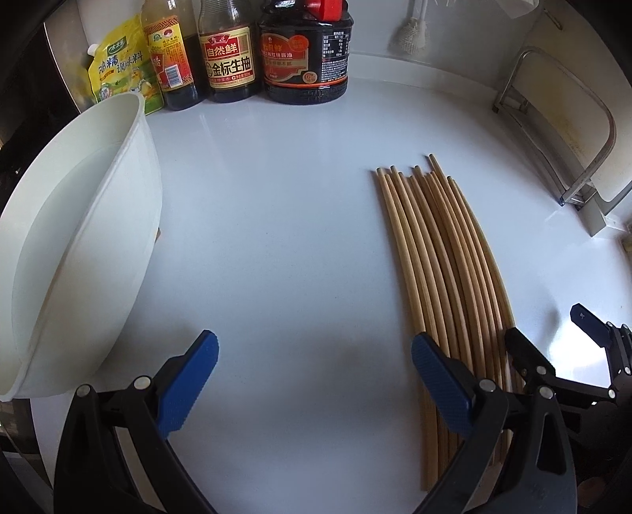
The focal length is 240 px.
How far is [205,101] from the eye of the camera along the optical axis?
24.2 centimetres

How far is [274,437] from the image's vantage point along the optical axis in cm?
10.6

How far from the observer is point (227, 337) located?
12.9 cm

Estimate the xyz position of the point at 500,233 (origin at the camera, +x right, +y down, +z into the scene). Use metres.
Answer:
(0.161, -0.027, 0.165)

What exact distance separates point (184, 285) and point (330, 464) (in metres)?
0.141

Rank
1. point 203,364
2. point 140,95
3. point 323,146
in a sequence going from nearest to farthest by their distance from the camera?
point 203,364 → point 140,95 → point 323,146

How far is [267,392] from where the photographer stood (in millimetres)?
117

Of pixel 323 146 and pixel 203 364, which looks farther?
pixel 323 146

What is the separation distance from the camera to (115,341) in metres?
0.121

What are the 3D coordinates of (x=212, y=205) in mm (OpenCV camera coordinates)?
(-78, -45, 167)

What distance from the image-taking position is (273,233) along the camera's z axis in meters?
0.158

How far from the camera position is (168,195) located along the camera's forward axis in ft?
0.566

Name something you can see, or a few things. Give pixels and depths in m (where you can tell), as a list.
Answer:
- yellow seasoning pouch [118,67]
- large white bowl [130,222]: 0.103 m

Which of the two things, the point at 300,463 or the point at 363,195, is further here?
the point at 363,195

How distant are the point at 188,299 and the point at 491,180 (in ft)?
0.958

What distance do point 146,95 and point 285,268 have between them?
0.335m

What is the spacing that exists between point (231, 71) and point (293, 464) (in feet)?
1.142

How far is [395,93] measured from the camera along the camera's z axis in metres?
0.254
